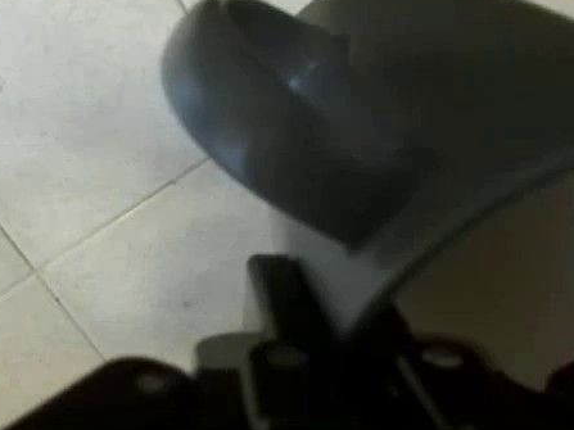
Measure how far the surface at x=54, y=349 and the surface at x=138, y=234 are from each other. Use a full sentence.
The distance separating the surface at x=54, y=349 and the surface at x=138, y=234 is roughly 6.4 centimetres.

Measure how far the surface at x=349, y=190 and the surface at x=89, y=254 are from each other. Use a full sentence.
The distance separating the surface at x=349, y=190 and the surface at x=89, y=254 is roughly 26.1 centimetres.

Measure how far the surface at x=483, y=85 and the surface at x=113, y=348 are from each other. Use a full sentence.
The distance separating the surface at x=483, y=85 and the surface at x=113, y=348 is roughly 28.3 centimetres.

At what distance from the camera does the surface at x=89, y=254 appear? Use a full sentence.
The camera sees the surface at x=89, y=254 at a depth of 38.7 centimetres.

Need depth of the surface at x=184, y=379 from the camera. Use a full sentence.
The estimated depth of the surface at x=184, y=379 from the camera is 12.1 centimetres.

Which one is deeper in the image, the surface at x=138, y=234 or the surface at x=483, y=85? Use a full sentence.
Comparing the surface at x=138, y=234 and the surface at x=483, y=85, the more distant object is the surface at x=138, y=234.

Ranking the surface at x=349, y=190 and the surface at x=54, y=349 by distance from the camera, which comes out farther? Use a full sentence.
Comparing the surface at x=349, y=190 with the surface at x=54, y=349, the object at greater depth is the surface at x=54, y=349.

